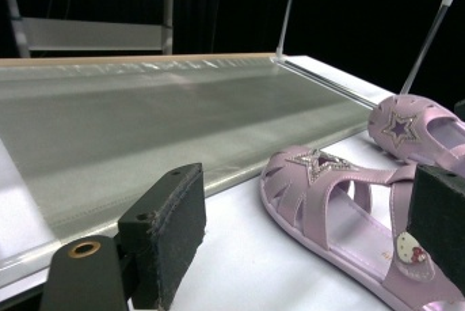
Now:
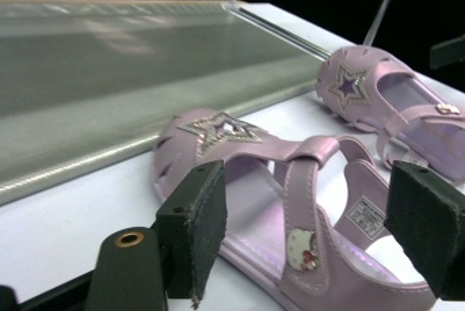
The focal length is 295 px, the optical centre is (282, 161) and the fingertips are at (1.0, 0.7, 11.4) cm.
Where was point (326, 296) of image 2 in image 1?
[431, 284]
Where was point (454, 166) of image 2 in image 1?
out of view
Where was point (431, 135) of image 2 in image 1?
out of view
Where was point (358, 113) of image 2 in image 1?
[410, 150]
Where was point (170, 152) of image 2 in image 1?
[283, 179]
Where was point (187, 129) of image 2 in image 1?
[296, 161]
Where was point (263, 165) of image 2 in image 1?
[344, 191]
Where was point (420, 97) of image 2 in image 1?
[463, 137]
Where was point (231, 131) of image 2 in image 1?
[331, 162]
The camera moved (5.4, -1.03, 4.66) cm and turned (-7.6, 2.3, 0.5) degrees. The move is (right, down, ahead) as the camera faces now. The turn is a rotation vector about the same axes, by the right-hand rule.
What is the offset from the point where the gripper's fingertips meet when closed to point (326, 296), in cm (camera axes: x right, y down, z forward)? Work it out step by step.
Same point in image 1: (431, 284)
Lens distortion: small
Without the rotation = (431, 284) rotated by (7.6, -2.3, -0.5) degrees = (411, 237)
Disparity in x = 411 - 326 = 85 px
Pixels from centre = 411 - 282 = 129 px
Depth = (focal length * move right - pixels from centre * move ahead) / disparity = (295 * 5.4 - 129 * 4.66) / 85 = (1593 - 601.14) / 85 = 991.86 / 85 = 11.7 cm
Right of the camera = (x - centre x) * depth / focal length = (326 - 282) * 11.7 / 295 = 1.7 cm
Down from the camera = (y - centre y) * depth / focal length = (296 - 161) * 11.7 / 295 = 5.4 cm
Offset = (right, down, depth) - fingertips = (1.7, 5.4, 11.7) - (1.0, 0.7, 11.4) = (0.7, 4.7, 0.3) cm
If I closed now, would that point be between the fingertips? no
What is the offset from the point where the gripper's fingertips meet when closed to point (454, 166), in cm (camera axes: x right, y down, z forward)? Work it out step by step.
Same point in image 1: out of view, so can't triangulate
Depth ~ 24.7 cm
Right of the camera ~ 14.6 cm
Down from the camera ~ 0.4 cm
Offset = (right, down, depth) - fingertips = (14.6, 0.4, 24.7) - (1.0, 0.7, 11.4) = (13.6, -0.3, 13.3) cm
If I closed now, would that point be between the fingertips? no
